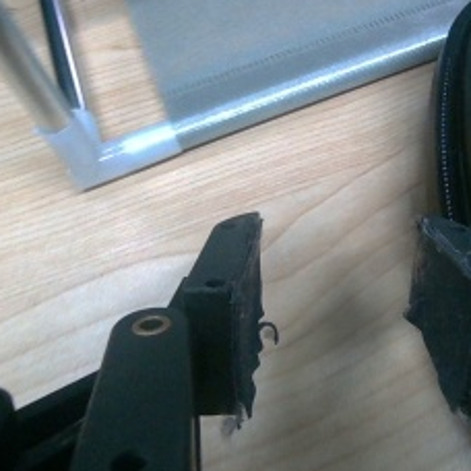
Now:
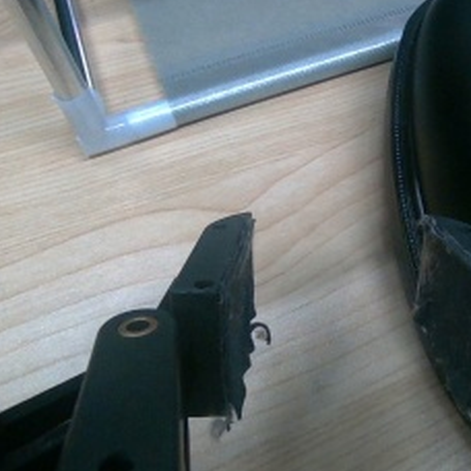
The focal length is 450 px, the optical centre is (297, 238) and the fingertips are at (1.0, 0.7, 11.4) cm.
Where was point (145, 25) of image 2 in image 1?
[143, 30]
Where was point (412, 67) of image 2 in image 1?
[462, 69]
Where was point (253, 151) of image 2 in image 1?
[270, 180]
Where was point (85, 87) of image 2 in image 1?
[73, 114]
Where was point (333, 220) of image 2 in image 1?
[367, 264]
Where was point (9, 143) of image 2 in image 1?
out of view
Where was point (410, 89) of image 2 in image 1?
[459, 94]
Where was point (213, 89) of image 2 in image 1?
[222, 107]
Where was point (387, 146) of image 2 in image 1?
[430, 160]
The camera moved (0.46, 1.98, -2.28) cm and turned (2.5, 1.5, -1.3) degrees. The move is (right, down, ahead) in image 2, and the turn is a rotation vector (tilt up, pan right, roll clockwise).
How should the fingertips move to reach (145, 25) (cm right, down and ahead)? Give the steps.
Match in image 1: (143, 30)
Lens distortion: small
With the camera's turn undone = (143, 30) rotated by (-2.5, -1.5, 1.3) degrees = (137, 48)
Disparity in y = 48 - 25 = 23 px
Pixels from centre = 48 - 238 = -190 px
Depth = (focal length * move down - pixels from centre * move ahead) / disparity = (450 * 1.98 - (-190) * (-2.28)) / 23 = (891 - 433.2) / 23 = 457.8 / 23 = 19.9 cm
Right of the camera = (x - centre x) * depth / focal length = (145 - 297) * 19.9 / 450 = -6.7 cm
Down from the camera = (y - centre y) * depth / focal length = (25 - 238) * 19.9 / 450 = -9.4 cm
Offset = (right, down, depth) - fingertips = (-6.7, -9.4, 19.9) - (1.0, 0.7, 11.4) = (-7.7, -10.1, 8.5) cm
Between the fingers? no
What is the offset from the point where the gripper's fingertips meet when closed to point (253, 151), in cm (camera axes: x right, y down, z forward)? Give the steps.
Match in image 1: (270, 180)
Lens distortion: small
With the camera's turn undone = (270, 180) rotated by (-2.5, -1.5, 1.3) degrees = (259, 199)
Disparity in y = 199 - 151 = 48 px
Pixels from centre = 199 - 238 = -39 px
Depth = (focal length * move down - pixels from centre * move ahead) / disparity = (450 * 1.98 - (-39) * (-2.28)) / 48 = (891 - 88.92) / 48 = 802.08 / 48 = 16.7 cm
Right of the camera = (x - centre x) * depth / focal length = (253 - 297) * 16.7 / 450 = -1.6 cm
Down from the camera = (y - centre y) * depth / focal length = (151 - 238) * 16.7 / 450 = -3.2 cm
Offset = (right, down, depth) - fingertips = (-1.6, -3.2, 16.7) - (1.0, 0.7, 11.4) = (-2.6, -3.9, 5.3) cm
Between the fingers? no
